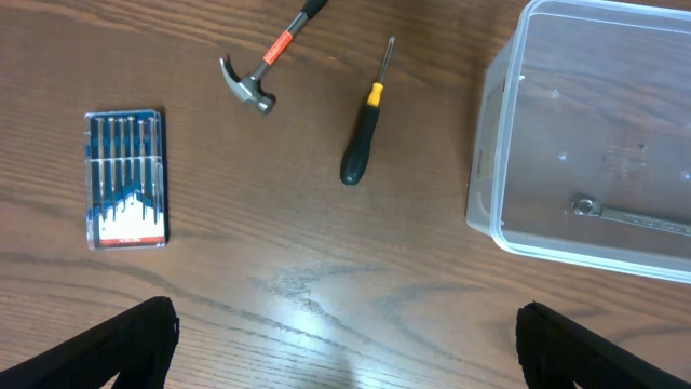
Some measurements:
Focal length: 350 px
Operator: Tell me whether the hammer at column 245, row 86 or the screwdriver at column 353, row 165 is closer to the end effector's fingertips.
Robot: the screwdriver
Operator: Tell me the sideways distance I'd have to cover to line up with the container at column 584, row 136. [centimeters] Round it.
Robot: right 23 cm
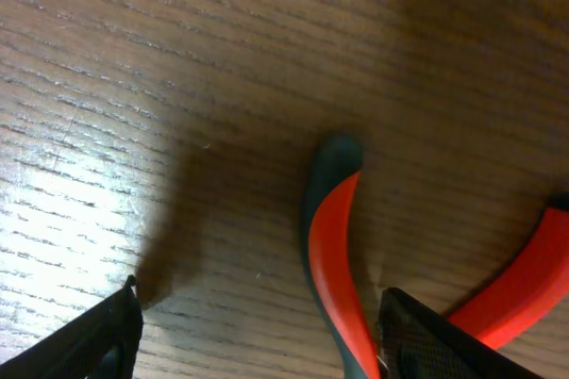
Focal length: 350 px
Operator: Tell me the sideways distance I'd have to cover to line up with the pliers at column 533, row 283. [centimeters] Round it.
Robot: right 8 cm
